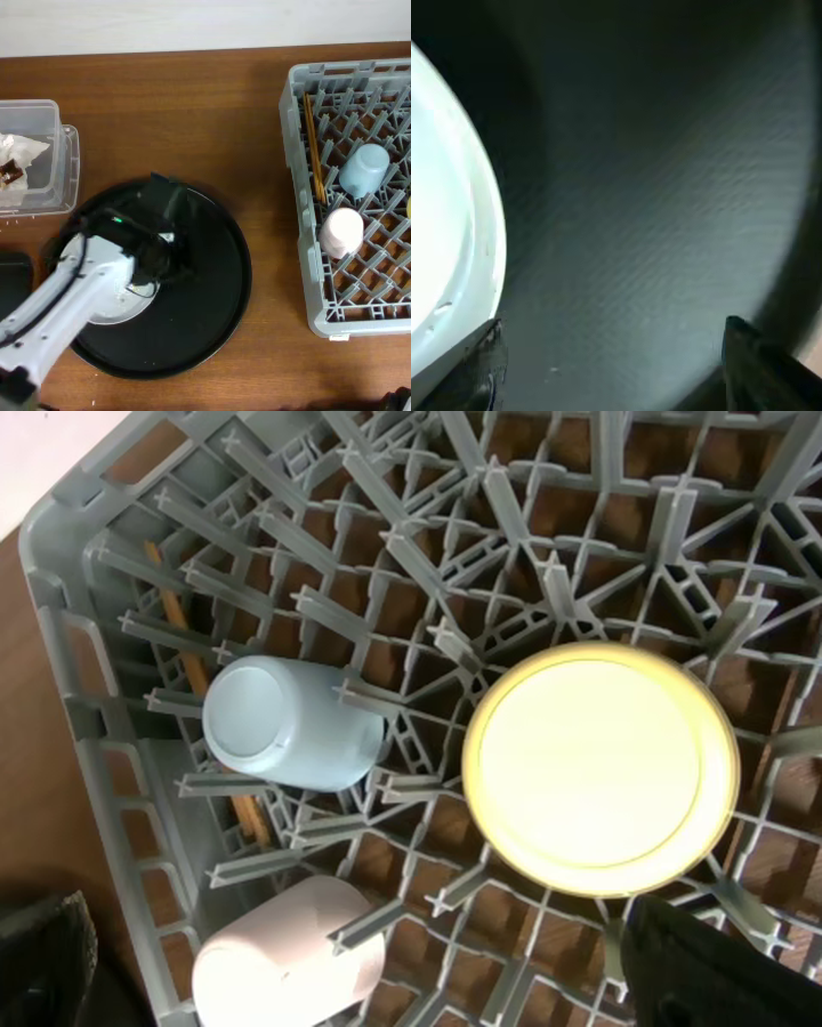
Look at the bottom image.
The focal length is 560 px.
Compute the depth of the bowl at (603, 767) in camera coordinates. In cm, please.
22.6 cm
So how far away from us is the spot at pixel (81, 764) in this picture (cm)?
30.4 cm
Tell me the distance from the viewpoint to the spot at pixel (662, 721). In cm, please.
22.1 cm
